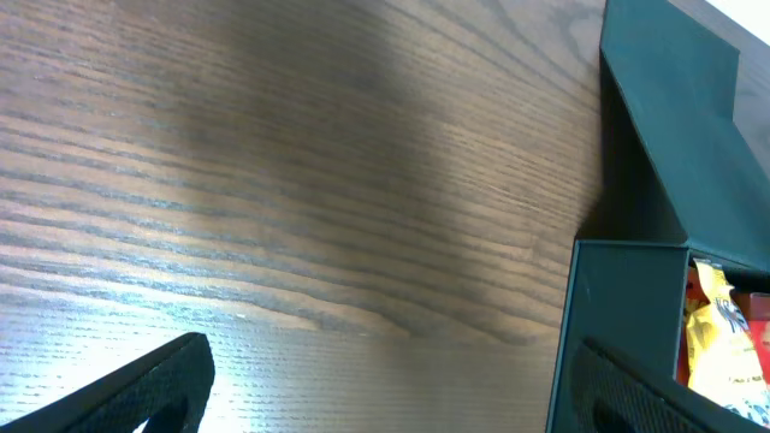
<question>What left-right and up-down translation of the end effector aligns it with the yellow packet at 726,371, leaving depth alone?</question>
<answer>Pointing the fingers straight at the yellow packet at 726,371 calls for a shift of 207 millimetres right and 117 millimetres down.</answer>
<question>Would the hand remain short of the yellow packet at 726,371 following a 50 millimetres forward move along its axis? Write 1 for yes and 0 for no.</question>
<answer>1</answer>
